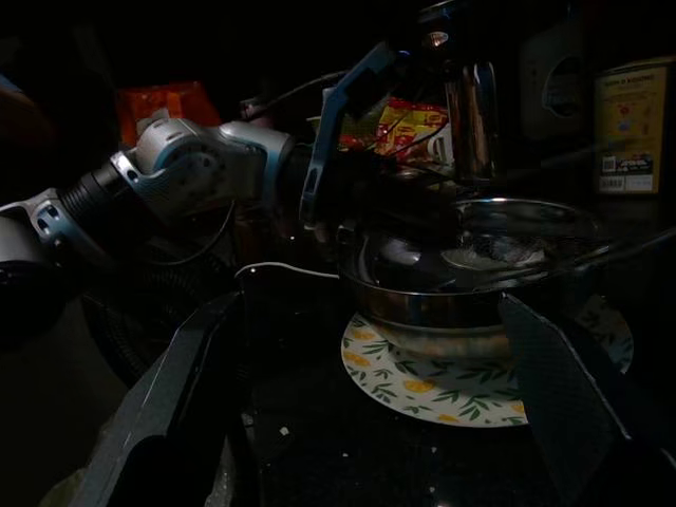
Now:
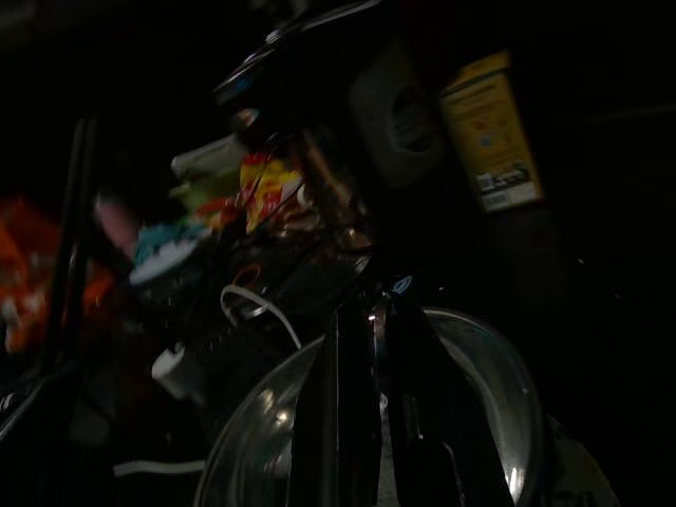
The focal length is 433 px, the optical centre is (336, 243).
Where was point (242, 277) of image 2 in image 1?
hidden
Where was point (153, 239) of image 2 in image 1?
hidden
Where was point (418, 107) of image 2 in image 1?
[576, 79]
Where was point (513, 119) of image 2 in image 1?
[659, 112]
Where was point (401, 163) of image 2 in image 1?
[543, 120]
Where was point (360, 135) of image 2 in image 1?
[518, 85]
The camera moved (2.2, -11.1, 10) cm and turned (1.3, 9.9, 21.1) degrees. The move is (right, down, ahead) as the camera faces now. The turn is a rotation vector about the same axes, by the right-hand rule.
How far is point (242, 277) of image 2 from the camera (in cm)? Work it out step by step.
In image 1: hidden, so can't triangulate
Estimated depth ≈ 58.8 cm
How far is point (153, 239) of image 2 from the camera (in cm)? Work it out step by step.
In image 1: hidden, so can't triangulate
Estimated depth ≈ 97.2 cm
